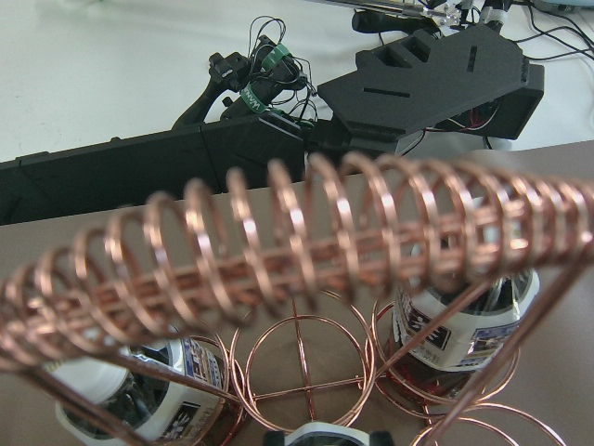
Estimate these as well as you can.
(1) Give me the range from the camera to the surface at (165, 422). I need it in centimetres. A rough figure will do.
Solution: Roughly 19 cm
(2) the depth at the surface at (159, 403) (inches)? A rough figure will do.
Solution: Roughly 7 in
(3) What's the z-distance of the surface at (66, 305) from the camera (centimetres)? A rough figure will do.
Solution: Roughly 8 cm
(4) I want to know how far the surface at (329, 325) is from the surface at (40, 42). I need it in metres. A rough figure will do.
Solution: Roughly 0.79 m
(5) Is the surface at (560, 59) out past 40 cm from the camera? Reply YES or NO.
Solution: YES
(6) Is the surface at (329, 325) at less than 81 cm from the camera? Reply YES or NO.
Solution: YES
